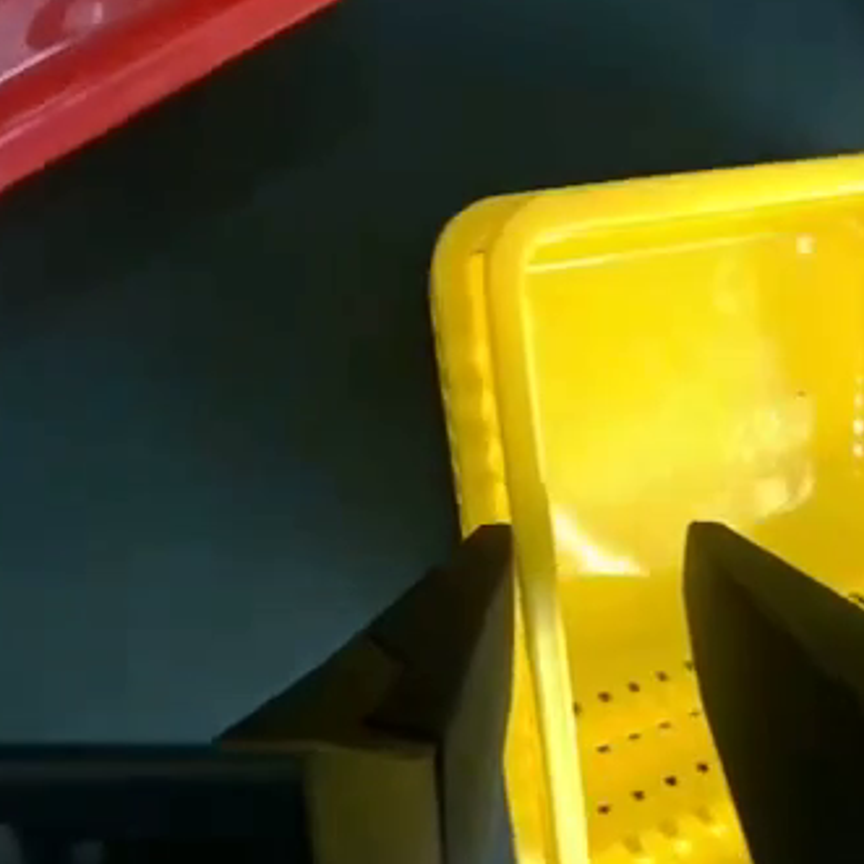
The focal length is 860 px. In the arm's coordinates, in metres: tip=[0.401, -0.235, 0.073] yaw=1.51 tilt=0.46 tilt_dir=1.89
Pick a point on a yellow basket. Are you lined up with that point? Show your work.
Yellow basket: pixel (857, 408)
Spot straight below the gripper: (445, 457)
Offset right in the image ≈ 0.095 m
Offset up in the image ≈ 0.007 m
Image right, in the arm's axes = (cos(yaw), sin(yaw)) = (cos(1.51), sin(1.51)) = (0.061, 0.998)
Image up, in the arm's axes = (-sin(yaw), cos(yaw)) = (-0.998, 0.061)
Move = offset right × image right + offset up × image up = 0.095 × (0.061, 0.998) + 0.007 × (-0.998, 0.061) = (-0.001, 0.095) m
New position = tip + move = (0.401, -0.235) + (-0.001, 0.095) = (0.400, -0.140) m
Length of the move = √((-0.001)² + 0.095²) = 0.095 m
Lined up (within 0.02 m)? 0.095 ≥ 0.02, so no
